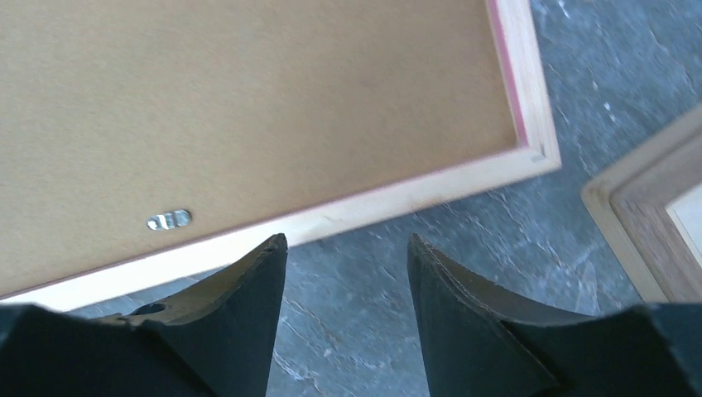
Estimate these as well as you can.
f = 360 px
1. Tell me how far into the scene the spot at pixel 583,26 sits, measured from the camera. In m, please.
about 0.188 m
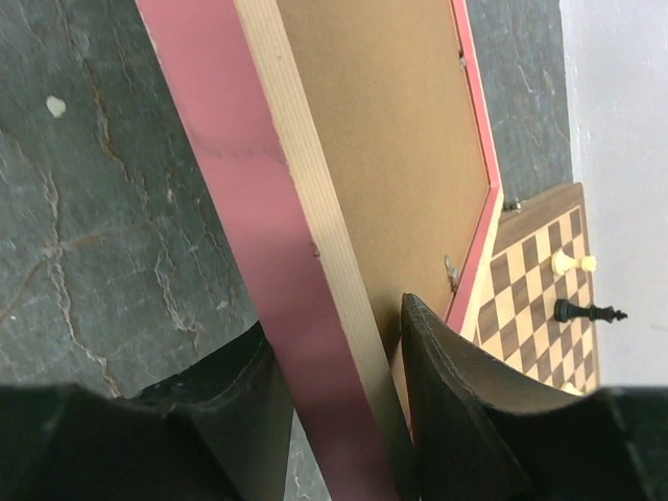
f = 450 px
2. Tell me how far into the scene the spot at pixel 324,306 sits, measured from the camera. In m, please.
about 0.093 m
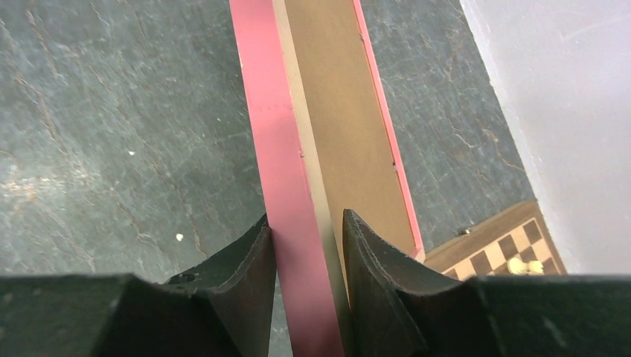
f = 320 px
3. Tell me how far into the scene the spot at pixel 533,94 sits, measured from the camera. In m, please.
about 0.534 m
